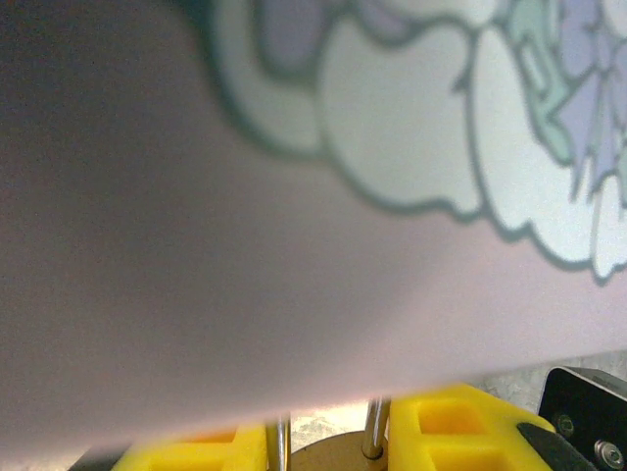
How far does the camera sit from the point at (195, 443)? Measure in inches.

2 inches

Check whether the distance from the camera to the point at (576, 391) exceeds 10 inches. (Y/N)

N

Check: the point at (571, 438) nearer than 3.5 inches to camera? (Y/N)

N

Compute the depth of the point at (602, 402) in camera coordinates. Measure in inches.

5 inches

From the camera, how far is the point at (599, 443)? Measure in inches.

5 inches

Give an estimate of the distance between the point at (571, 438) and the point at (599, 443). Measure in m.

0.01 metres

